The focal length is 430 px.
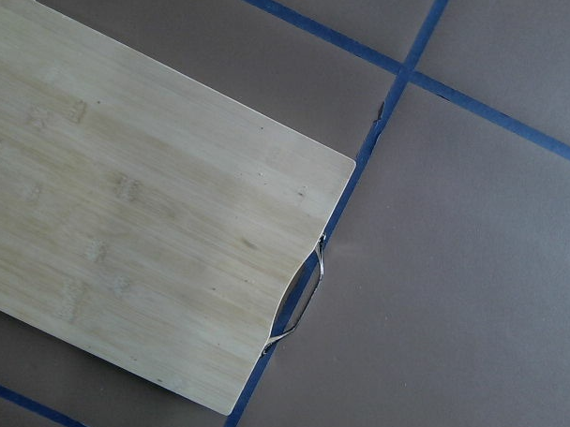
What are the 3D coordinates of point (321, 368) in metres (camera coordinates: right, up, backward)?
(0.031, -0.135, -0.380)

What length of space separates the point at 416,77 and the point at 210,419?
341 millimetres

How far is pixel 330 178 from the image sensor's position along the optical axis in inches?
14.06

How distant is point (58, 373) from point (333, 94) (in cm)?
33.4

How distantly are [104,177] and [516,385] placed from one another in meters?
0.40

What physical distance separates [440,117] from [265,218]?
168 millimetres

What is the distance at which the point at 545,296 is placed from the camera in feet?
1.25

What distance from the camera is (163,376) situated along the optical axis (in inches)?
14.64

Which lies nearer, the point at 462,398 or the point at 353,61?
the point at 353,61

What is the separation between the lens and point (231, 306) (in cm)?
36.6

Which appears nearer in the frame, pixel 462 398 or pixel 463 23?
pixel 463 23

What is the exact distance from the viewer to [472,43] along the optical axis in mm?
357

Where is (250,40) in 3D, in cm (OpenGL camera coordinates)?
(-2.8, 14.2, -35.3)

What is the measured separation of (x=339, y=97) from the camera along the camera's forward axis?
1.177ft

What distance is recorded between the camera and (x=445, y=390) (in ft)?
1.26

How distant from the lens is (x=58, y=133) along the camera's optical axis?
1.138 feet

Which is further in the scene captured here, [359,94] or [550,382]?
[550,382]

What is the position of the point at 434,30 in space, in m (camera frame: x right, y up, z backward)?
(0.123, 0.151, -0.356)

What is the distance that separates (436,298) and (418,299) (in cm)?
1.5

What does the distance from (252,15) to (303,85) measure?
0.229 feet

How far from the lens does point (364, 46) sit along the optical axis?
1.167 ft
